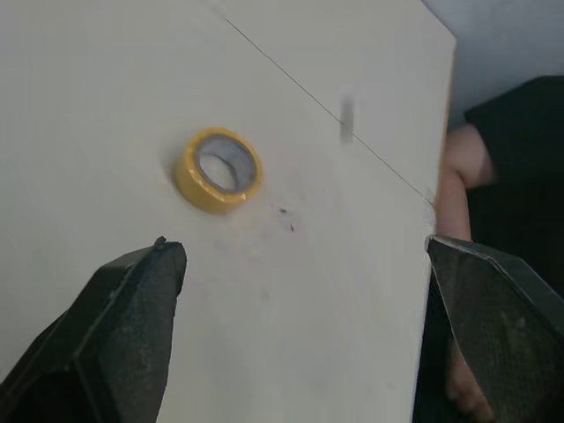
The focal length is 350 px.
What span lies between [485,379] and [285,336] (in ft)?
0.43

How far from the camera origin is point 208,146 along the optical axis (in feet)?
0.62

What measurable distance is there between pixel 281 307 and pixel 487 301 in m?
0.14

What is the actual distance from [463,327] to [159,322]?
0.07 meters

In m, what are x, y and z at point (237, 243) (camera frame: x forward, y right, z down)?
(0.199, -0.025, 0.017)

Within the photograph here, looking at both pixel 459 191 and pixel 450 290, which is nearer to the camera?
pixel 450 290

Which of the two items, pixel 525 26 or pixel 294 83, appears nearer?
pixel 294 83

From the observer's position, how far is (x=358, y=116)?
1.061 feet

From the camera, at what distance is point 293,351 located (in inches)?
7.52

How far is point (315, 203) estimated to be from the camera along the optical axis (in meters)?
0.25

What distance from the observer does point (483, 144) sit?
0.49 metres

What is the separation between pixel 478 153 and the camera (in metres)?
0.49

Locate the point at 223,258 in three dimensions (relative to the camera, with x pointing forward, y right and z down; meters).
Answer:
(0.190, -0.032, 0.025)

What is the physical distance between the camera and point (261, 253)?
0.674 ft

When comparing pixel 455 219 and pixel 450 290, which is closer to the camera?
pixel 450 290

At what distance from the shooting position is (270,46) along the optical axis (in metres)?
0.29

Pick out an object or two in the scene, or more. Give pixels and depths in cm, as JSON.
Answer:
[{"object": "yellow tape roll", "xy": [218, 170], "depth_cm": 19.5}]

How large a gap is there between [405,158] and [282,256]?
0.658 feet
